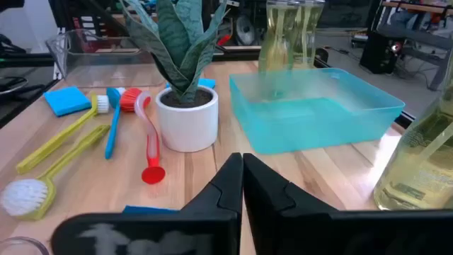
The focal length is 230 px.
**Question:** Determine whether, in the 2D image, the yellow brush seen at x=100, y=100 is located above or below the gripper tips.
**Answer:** Above

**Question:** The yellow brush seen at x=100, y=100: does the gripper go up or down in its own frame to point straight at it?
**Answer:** Down

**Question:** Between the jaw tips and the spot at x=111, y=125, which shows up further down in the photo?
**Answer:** The jaw tips

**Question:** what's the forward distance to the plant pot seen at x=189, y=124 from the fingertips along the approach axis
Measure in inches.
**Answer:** 8.3 inches

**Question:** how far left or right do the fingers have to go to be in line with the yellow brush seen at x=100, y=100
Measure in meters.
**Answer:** Left 0.249 meters

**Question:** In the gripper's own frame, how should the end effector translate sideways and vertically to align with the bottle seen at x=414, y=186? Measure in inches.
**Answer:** Right 7.4 inches / down 3.5 inches

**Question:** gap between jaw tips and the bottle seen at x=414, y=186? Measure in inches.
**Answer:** 9.2 inches

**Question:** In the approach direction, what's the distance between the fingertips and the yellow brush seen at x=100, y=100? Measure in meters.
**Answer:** 0.328 meters

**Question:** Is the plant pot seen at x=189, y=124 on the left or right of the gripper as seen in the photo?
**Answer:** Left

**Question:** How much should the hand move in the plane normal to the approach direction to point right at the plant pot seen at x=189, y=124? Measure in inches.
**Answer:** Left 2.4 inches / down 2.3 inches

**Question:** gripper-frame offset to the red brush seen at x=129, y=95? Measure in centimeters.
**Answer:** Left 19.9 centimeters / down 4.8 centimeters / forward 34.8 centimeters

